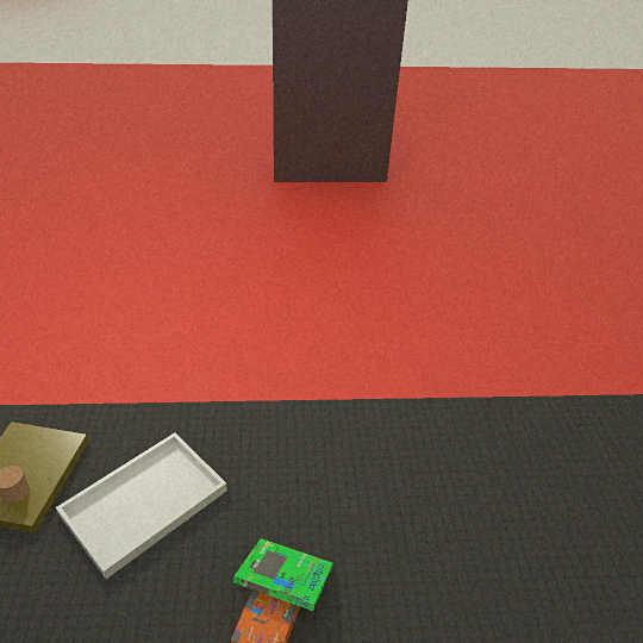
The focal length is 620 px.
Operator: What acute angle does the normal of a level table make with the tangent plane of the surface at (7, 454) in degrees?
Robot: 90 deg
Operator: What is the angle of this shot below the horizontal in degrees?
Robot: 39 deg
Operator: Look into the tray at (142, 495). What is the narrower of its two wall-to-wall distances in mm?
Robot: 105 mm
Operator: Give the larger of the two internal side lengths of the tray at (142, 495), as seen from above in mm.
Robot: 168 mm
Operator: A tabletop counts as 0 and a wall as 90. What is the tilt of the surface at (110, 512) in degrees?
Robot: 0 deg
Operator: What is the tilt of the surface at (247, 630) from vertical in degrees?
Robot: 90 deg
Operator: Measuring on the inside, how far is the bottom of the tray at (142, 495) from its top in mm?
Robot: 12 mm
